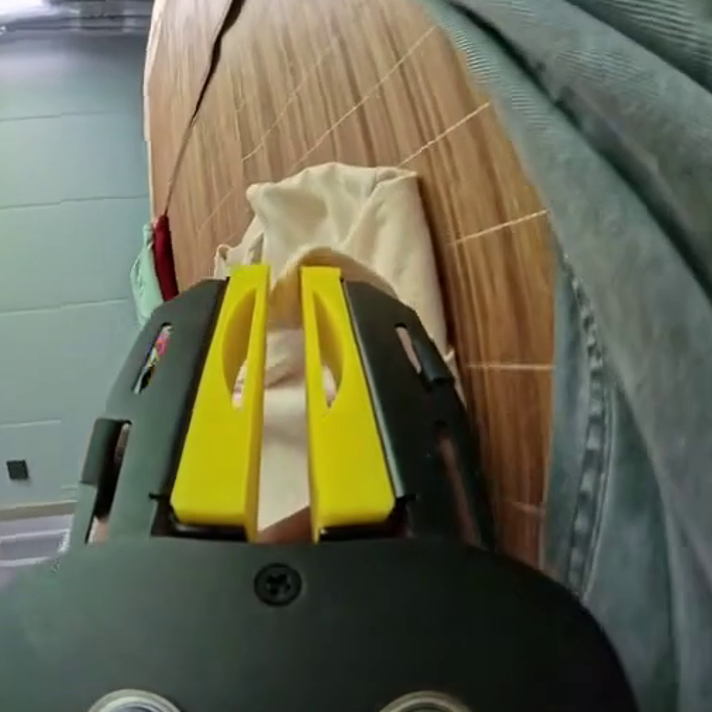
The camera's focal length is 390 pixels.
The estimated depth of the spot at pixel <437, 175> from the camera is 22.0 centimeters.
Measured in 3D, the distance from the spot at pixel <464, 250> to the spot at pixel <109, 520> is 21.2 centimeters.
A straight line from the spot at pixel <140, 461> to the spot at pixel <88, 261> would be 216.5 centimeters long.
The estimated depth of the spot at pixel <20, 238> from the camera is 147.2 centimeters.
